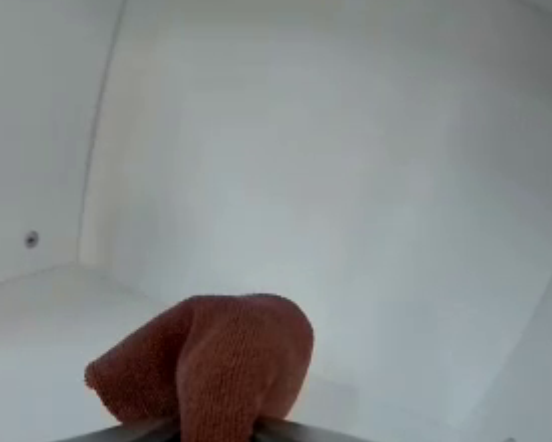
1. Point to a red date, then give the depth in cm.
no red date visible
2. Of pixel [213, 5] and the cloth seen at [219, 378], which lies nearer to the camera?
the cloth seen at [219, 378]
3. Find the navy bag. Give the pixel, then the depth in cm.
not in the image
